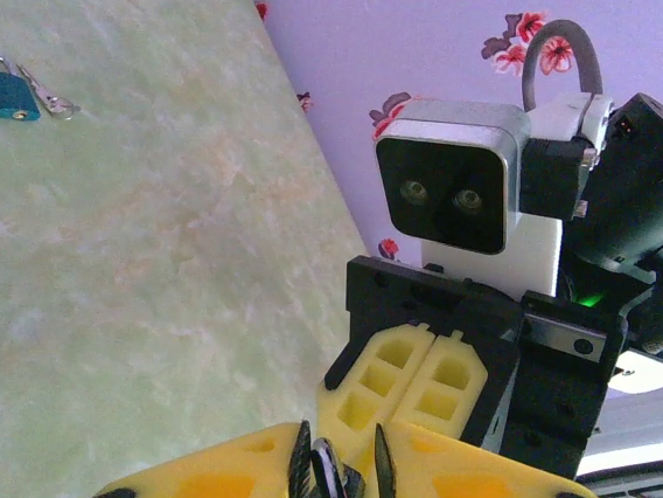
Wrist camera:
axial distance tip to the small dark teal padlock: 21 cm
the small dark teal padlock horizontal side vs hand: left
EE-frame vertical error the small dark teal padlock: 3 cm up
